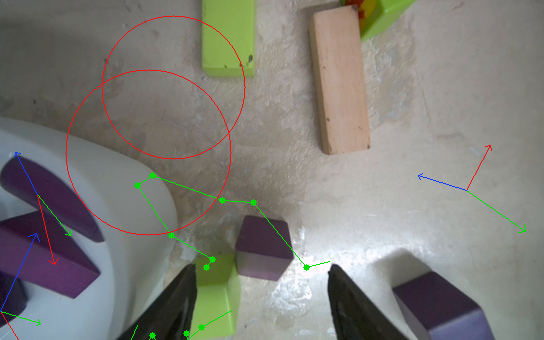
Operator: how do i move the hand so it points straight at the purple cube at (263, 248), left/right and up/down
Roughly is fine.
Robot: 0 mm to the right, then 7 mm up
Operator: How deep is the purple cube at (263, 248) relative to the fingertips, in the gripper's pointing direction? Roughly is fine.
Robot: 8 mm
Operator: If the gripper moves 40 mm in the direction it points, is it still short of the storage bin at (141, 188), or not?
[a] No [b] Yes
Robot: a
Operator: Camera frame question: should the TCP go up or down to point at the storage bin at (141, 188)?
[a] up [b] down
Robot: a
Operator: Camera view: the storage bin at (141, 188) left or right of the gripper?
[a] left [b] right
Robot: a
